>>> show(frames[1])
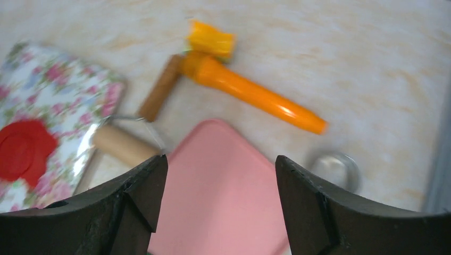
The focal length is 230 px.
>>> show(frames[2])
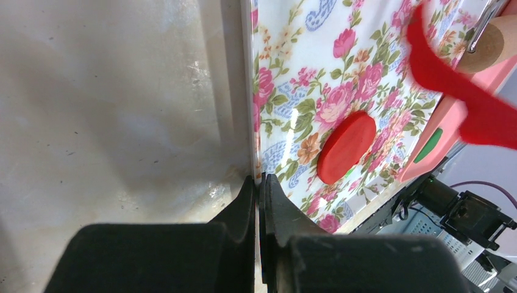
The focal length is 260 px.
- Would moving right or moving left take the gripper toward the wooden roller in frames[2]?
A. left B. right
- B
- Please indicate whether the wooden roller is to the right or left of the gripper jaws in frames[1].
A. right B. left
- B
